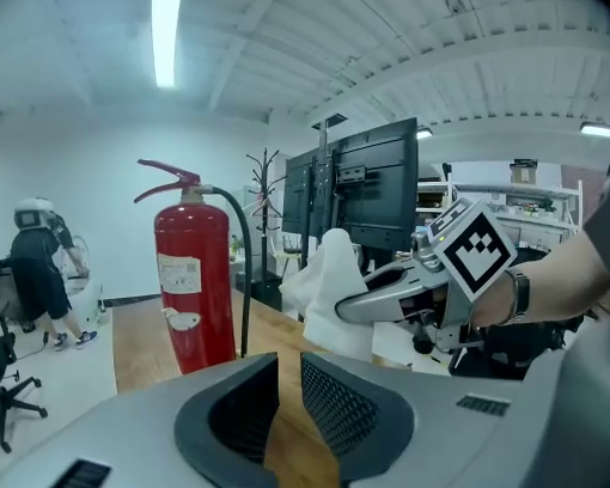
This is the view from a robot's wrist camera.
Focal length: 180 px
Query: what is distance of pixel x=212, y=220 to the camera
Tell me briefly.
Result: Somewhere near 25.0 centimeters.
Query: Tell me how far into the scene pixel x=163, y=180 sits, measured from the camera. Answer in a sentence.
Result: It's 188.6 centimeters away.
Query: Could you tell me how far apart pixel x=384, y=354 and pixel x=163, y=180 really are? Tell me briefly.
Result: Just about 318.5 centimeters.
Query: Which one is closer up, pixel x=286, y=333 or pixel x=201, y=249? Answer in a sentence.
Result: Pixel x=201, y=249 is closer to the camera.
